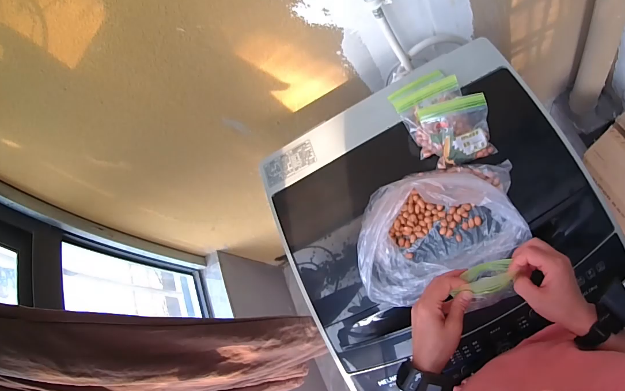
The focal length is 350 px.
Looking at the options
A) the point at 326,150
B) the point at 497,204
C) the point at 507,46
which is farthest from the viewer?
the point at 507,46

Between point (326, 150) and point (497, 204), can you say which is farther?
point (326, 150)

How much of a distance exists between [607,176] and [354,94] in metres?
0.82

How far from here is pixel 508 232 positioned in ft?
1.55

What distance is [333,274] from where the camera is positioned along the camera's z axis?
1320 millimetres

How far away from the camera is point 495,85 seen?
1.17 meters

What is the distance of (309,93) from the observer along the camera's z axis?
77.8 centimetres

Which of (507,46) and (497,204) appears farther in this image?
(507,46)

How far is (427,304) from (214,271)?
1.11 m

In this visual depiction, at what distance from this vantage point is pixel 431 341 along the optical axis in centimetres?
37.4

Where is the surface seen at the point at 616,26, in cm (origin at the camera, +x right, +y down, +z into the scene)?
(82.0, -45.6, 61.5)

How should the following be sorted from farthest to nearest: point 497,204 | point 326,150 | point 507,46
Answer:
1. point 507,46
2. point 326,150
3. point 497,204

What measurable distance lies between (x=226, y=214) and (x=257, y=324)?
2.162 feet

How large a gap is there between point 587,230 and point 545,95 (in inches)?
25.08

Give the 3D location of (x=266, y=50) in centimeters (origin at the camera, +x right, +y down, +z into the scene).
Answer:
(-9.7, -27.2, 63.7)

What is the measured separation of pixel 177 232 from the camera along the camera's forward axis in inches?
44.64

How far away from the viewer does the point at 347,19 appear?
24.54 inches

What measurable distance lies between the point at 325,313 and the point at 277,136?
0.47 meters

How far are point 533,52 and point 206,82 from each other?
3.066 feet

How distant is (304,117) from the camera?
0.84m

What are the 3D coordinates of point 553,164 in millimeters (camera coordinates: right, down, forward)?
(973, -108, 1192)

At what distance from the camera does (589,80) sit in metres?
0.87
